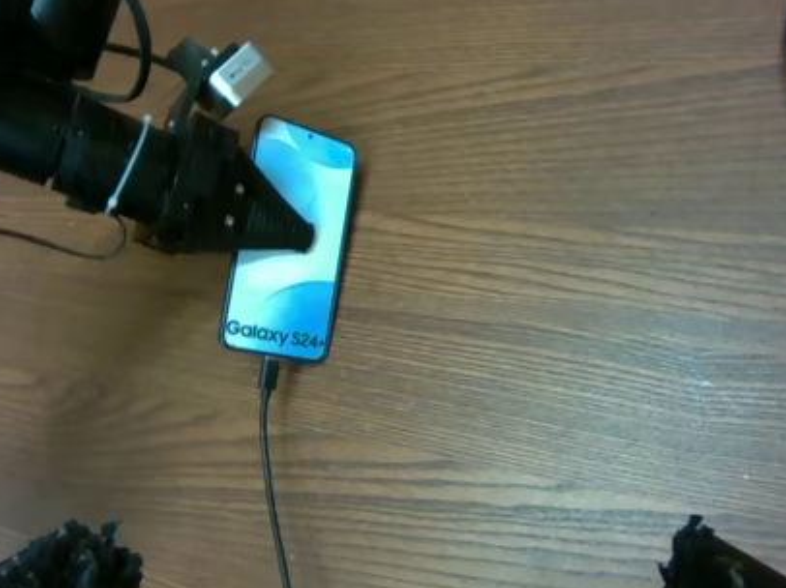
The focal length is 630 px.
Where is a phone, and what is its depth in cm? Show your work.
Pixel: (283, 285)
Edges: (272, 354), (310, 131)
Size in the image = √((310 − 272)² + (354 − 131)²) = 226 px
Physical size ≈ 16.1 cm
Depth = focal length × physical size ÷ size in the image = 630 × 16.1 ÷ 226 = 44.9 cm
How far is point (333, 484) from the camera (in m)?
0.41
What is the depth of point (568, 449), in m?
0.37
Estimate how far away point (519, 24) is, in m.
0.46
